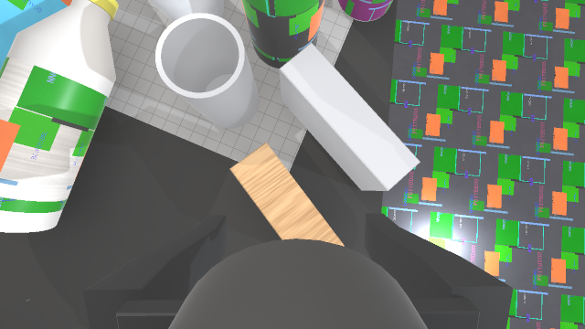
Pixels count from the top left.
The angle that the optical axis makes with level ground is 85°.
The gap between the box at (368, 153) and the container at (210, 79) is 2.1 cm.
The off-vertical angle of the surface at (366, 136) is 90°.
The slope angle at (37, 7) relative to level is 90°.
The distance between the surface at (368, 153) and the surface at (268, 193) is 7.5 cm.
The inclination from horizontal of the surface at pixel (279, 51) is 90°.
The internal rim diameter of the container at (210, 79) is 4.9 cm.
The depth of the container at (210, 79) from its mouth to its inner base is 8.1 cm.
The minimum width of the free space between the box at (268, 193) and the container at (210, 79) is 3.6 cm.
